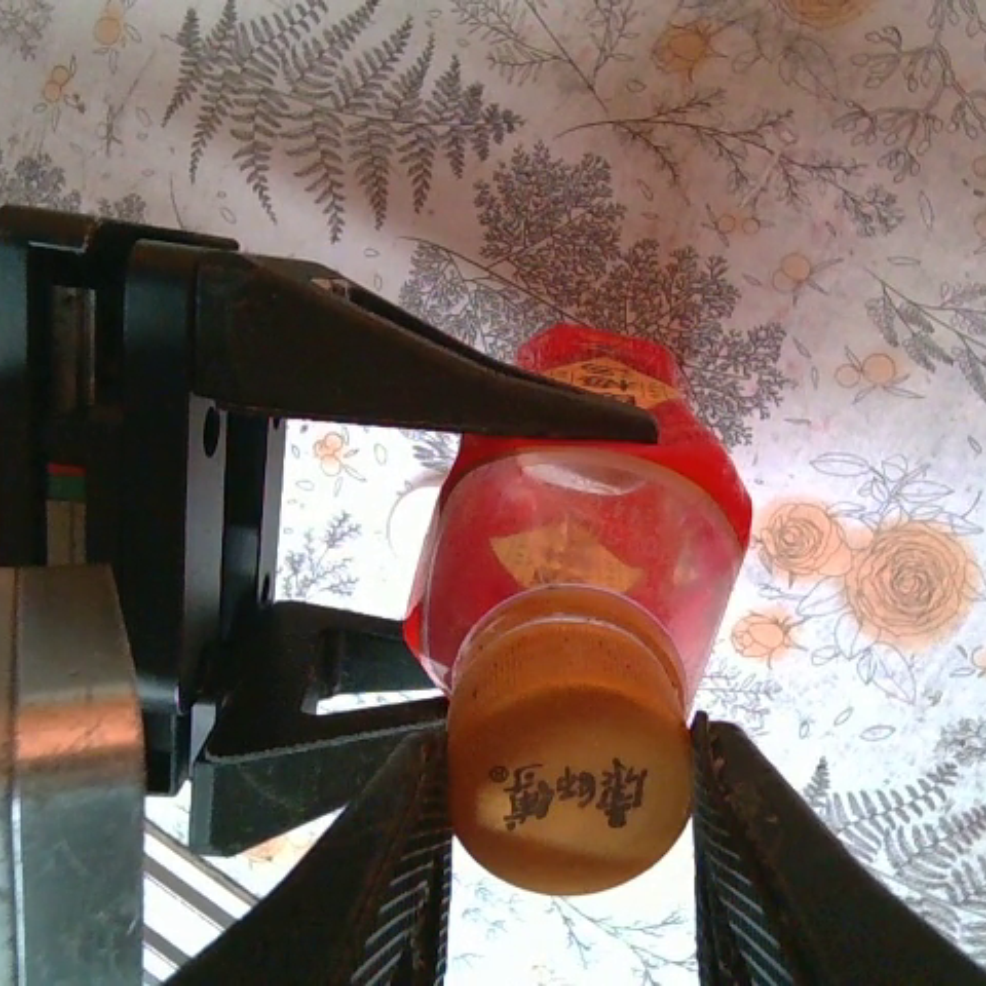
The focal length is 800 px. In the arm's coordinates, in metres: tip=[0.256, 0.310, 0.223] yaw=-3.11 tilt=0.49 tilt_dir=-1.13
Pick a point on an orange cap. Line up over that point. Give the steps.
Orange cap: pixel (572, 748)
Going straight down, the gripper lands at: (566, 768)
Offset right in the picture: about 0.002 m
Offset up in the picture: about 0.005 m
Picture right, in the arm's axes = (cos(yaw), sin(yaw)) = (cos(-3.11), sin(-3.11)) = (-1.000, -0.032)
Picture up, in the arm's axes = (-sin(yaw), cos(yaw)) = (0.032, -1.000)
Move = offset right * picture right + offset up * picture up = 0.002 * (-1.000, -0.032) + 0.005 * (0.032, -1.000) = (-0.002, -0.005) m
Goal = tip + move = (0.256, 0.310) + (-0.002, -0.005) = (0.254, 0.305) m
Length of the move = sqrt((-0.002)^2 + (-0.005)^2) = 0.005 m
Lined up already (within 0.02 m)? 0.005 < 0.02, so yes
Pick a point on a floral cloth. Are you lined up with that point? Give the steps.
Floral cloth: pixel (904, 231)
Going straight down, the gripper lands at: (566, 768)
Offset right in the picture: about 0.081 m
Offset up in the picture: about 0.121 m
Picture right, in the arm's axes = (cos(yaw), sin(yaw)) = (cos(-3.11), sin(-3.11)) = (-1.000, -0.032)
Picture up, in the arm's axes = (-sin(yaw), cos(yaw)) = (0.032, -1.000)
Move = offset right * picture right + offset up * picture up = 0.081 * (-1.000, -0.032) + 0.121 * (0.032, -1.000) = (-0.077, -0.124) m
Goal = tip + move = (0.256, 0.310) + (-0.077, -0.124) = (0.179, 0.186) m
Length of the move = sqrt((-0.077)^2 + (-0.124)^2) = 0.146 m
Lined up (within 0.02 m)? 0.146 >= 0.02, so no
